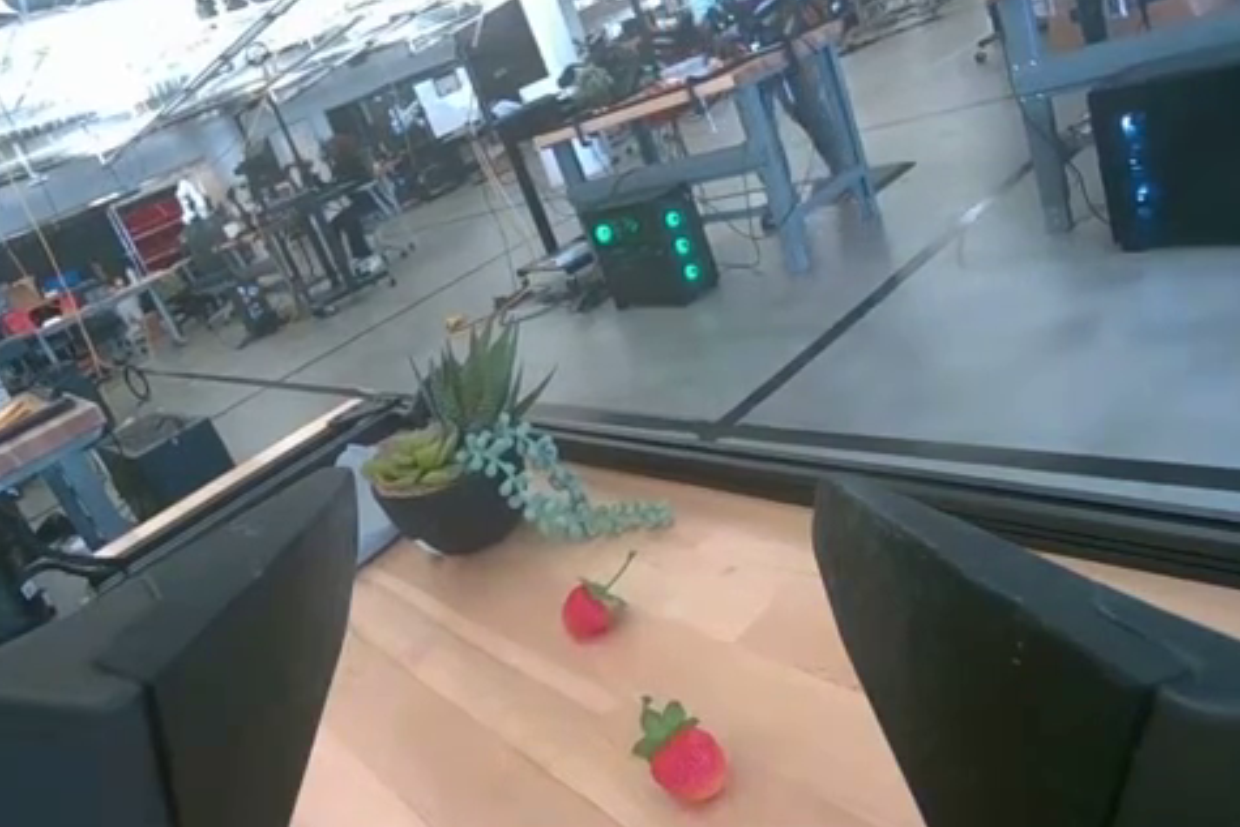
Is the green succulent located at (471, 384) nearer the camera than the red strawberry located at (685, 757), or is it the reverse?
the red strawberry
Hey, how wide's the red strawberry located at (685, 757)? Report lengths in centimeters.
roughly 2.4 cm
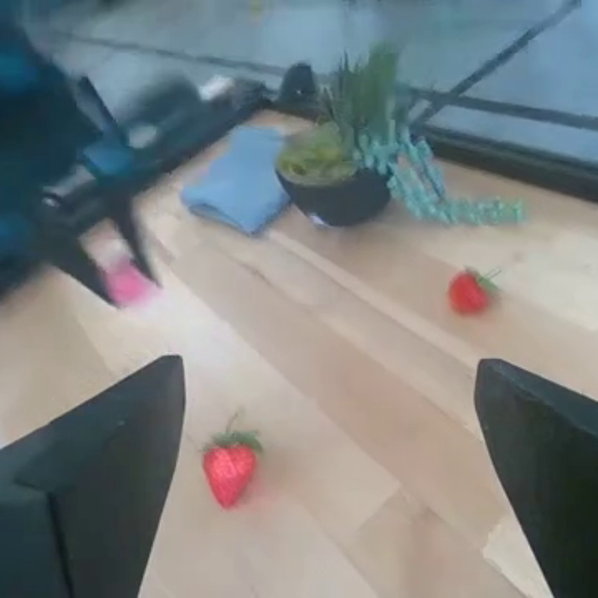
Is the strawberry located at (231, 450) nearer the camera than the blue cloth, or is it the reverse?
the strawberry
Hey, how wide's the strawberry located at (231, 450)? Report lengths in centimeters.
roughly 3.2 cm
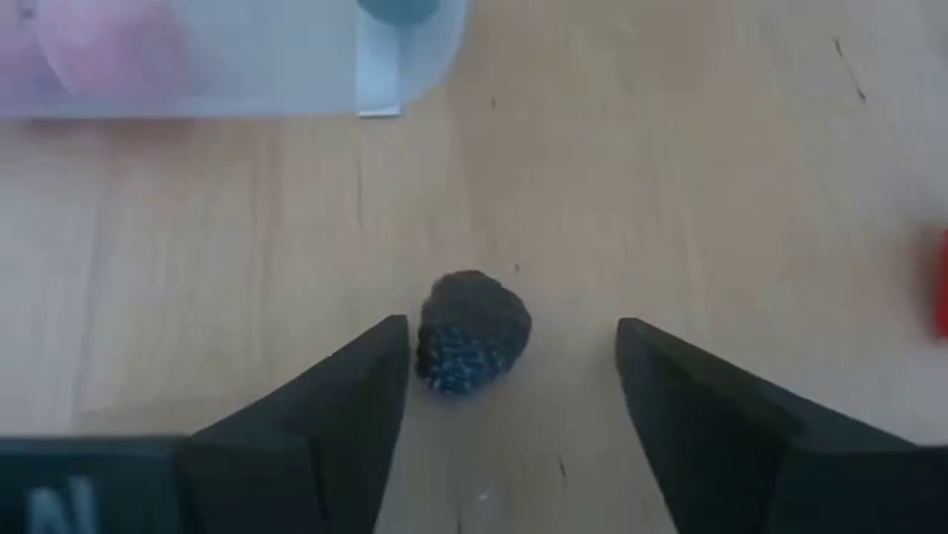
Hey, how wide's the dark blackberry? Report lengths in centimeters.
roughly 2.4 cm
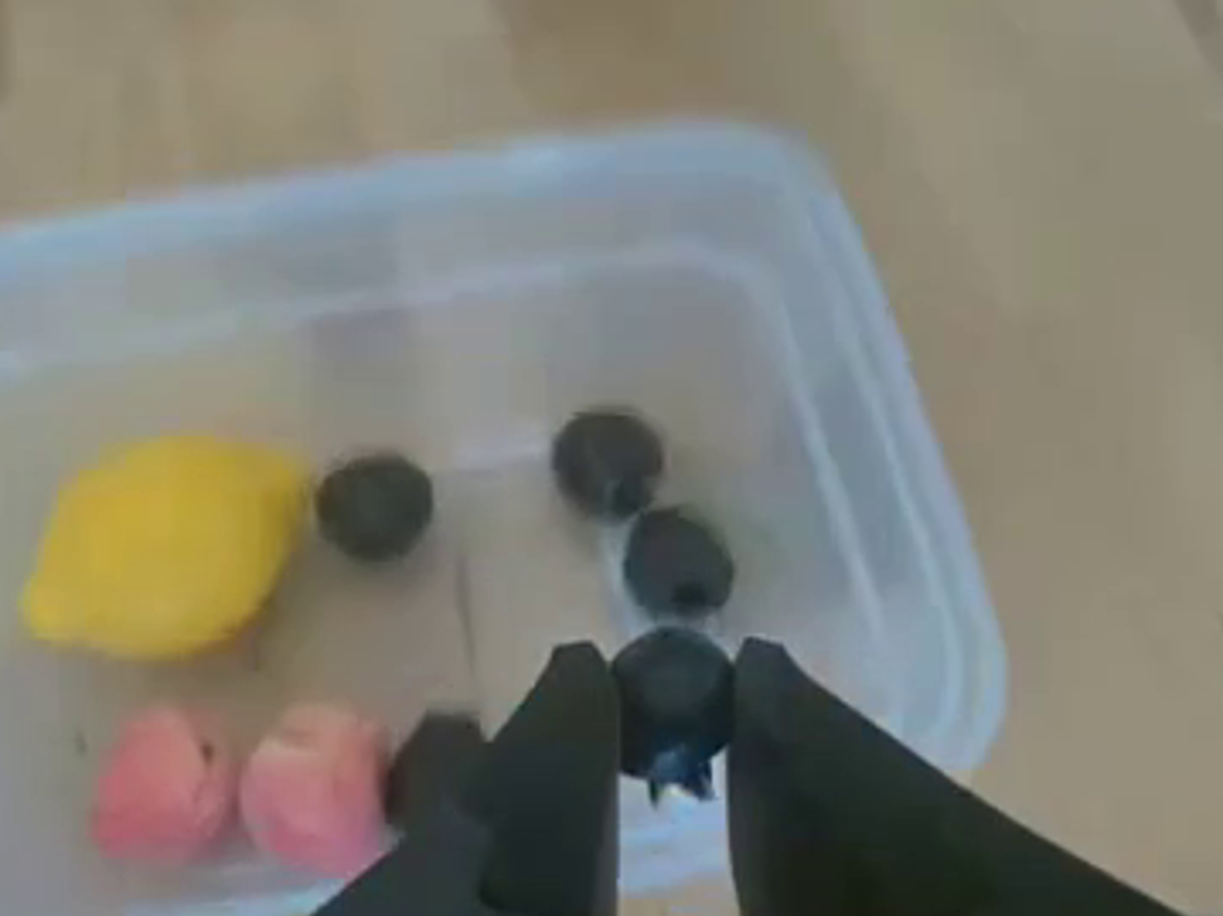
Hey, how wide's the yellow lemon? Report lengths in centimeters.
roughly 4.8 cm
